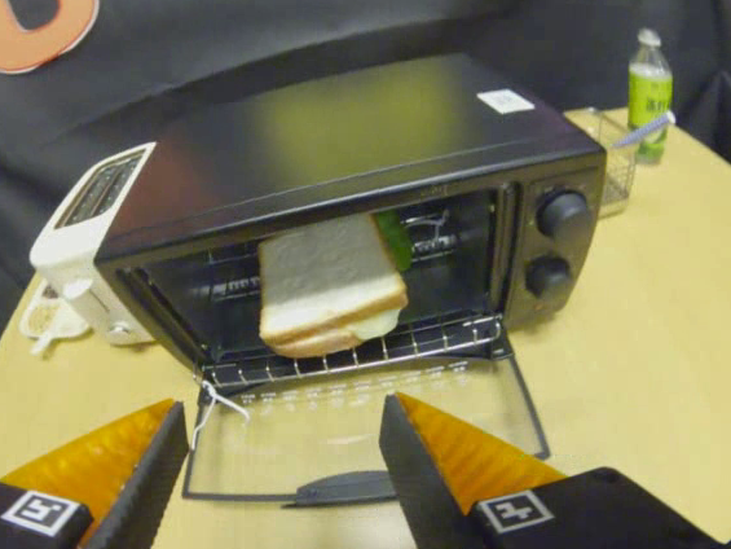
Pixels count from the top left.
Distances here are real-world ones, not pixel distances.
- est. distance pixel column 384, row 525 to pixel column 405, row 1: 72.3 cm
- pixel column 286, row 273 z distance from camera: 30.4 cm
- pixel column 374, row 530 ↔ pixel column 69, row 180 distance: 72.5 cm
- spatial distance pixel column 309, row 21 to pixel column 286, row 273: 47.0 cm
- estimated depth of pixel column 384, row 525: 24.8 cm
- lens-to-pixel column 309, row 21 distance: 50.4 cm
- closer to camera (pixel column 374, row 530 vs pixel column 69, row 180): pixel column 374, row 530
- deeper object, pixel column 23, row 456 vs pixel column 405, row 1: pixel column 405, row 1
